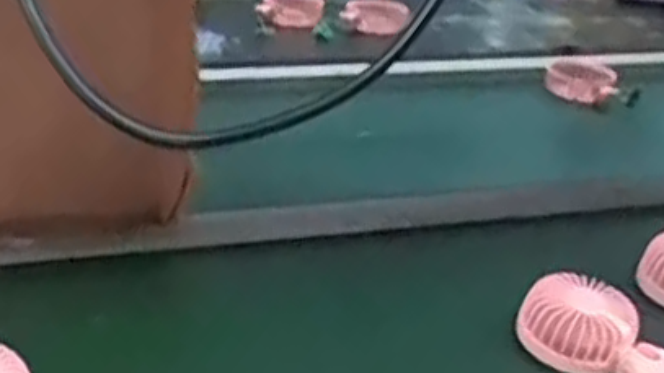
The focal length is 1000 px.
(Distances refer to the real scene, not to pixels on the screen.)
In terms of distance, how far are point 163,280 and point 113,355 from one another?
0.077 m

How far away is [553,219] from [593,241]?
53mm

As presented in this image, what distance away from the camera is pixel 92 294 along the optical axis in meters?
0.830

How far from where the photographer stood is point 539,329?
0.742 metres

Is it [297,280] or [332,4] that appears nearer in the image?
[297,280]

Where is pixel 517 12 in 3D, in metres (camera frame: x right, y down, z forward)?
(0.285, -0.268, 1.579)

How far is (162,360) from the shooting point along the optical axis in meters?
0.854

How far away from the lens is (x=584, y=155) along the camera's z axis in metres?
1.401

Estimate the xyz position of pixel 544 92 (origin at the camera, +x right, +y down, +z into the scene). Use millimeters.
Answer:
(266, -118, 1286)

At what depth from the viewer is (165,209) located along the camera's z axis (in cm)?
83.7

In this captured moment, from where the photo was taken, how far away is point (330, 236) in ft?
2.887

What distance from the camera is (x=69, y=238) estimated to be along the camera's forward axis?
81.7 centimetres

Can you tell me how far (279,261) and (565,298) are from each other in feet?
0.806

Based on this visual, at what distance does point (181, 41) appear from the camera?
0.830 metres

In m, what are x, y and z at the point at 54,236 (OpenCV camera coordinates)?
(-0.229, 0.042, 0.813)

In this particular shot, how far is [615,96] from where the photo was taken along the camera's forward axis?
4.081 feet

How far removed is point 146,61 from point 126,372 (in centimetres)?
26.6

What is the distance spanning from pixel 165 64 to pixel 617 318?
1.363 ft

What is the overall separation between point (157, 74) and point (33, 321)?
233 millimetres
